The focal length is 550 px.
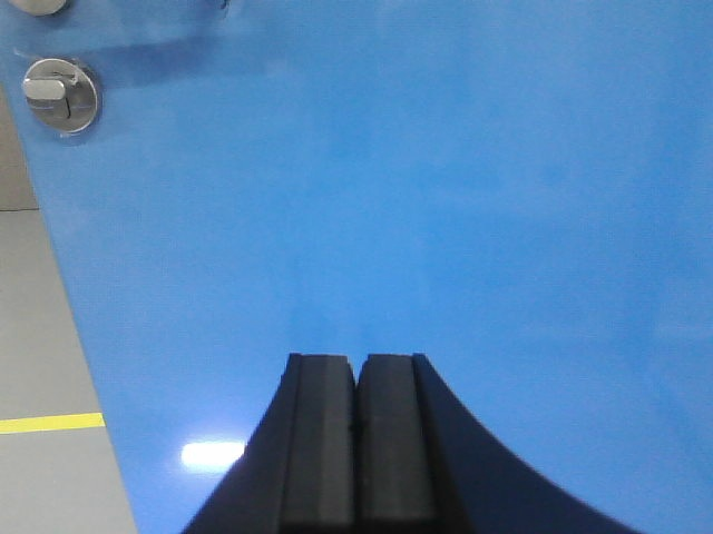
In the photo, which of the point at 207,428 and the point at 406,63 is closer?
the point at 406,63

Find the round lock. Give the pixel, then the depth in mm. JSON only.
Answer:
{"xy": [61, 97], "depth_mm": 392}

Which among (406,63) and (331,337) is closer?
(406,63)

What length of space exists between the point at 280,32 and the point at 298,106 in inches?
2.00

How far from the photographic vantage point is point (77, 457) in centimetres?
139.1

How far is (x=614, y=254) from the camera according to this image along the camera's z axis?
44.9 centimetres

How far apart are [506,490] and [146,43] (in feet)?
1.298

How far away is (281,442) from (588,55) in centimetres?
38.3

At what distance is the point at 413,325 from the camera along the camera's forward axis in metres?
0.480

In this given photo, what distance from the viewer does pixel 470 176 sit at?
0.424 metres

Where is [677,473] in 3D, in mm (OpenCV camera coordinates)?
(320, 223, 552)

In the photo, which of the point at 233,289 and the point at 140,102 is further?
the point at 233,289

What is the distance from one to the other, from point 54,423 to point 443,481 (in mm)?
1715

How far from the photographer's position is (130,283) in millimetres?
466

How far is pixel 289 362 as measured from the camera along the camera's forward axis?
10.6 cm

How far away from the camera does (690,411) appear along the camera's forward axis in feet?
1.701

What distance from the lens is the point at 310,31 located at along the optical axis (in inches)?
15.08

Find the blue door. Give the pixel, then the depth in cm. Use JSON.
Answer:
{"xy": [446, 200], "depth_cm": 43.3}

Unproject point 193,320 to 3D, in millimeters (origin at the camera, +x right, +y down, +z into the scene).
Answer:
(-141, 62, 481)
